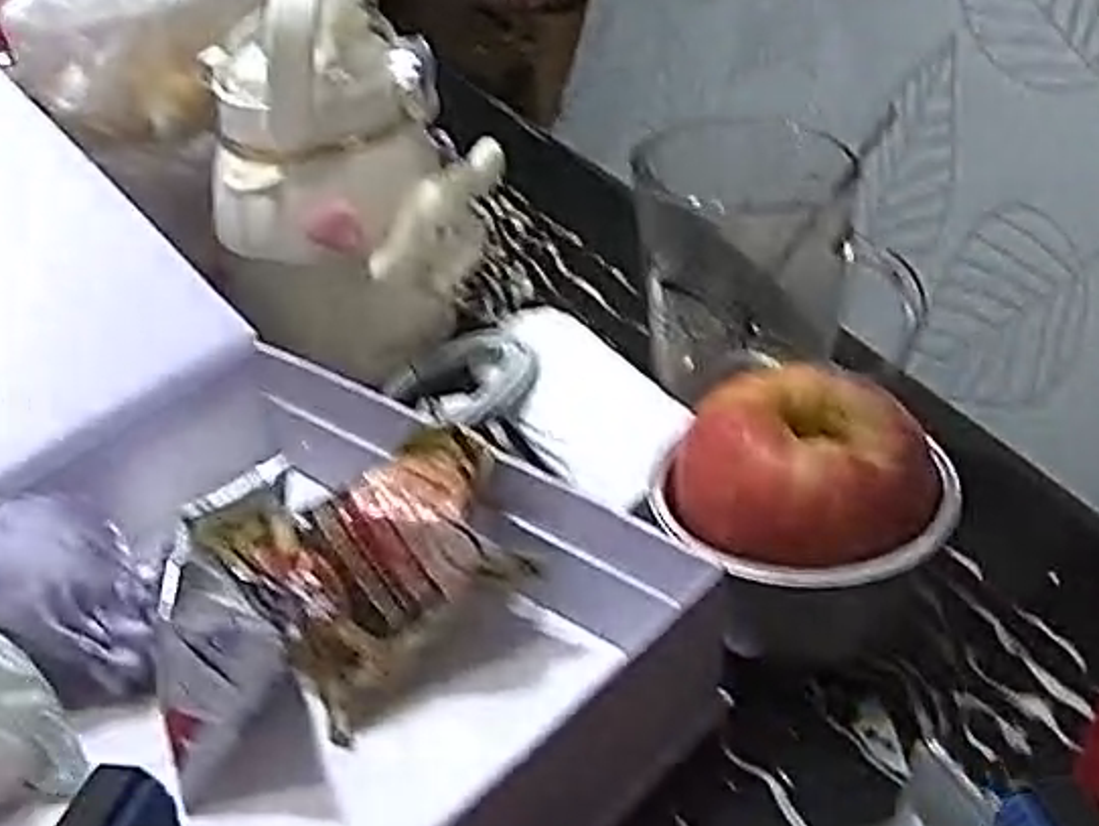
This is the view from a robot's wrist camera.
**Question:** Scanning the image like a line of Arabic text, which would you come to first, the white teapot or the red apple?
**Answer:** The red apple.

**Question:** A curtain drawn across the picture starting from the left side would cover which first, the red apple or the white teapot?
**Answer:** The white teapot.

